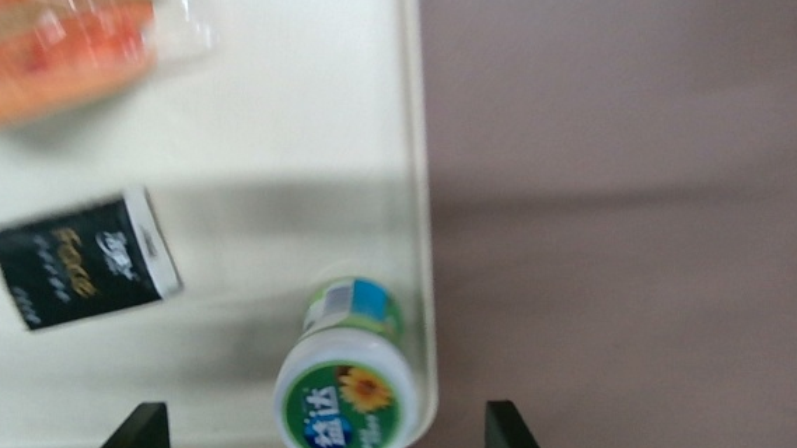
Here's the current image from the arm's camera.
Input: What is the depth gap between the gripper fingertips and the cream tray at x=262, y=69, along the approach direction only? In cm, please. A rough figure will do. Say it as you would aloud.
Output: eleven centimetres
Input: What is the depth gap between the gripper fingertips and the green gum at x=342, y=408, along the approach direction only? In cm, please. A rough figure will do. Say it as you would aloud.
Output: four centimetres
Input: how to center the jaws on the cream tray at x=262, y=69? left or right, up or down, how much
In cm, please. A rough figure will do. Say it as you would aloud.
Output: four centimetres left, eleven centimetres up
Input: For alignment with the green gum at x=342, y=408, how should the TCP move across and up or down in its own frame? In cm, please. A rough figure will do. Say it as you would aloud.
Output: zero centimetres right, two centimetres down
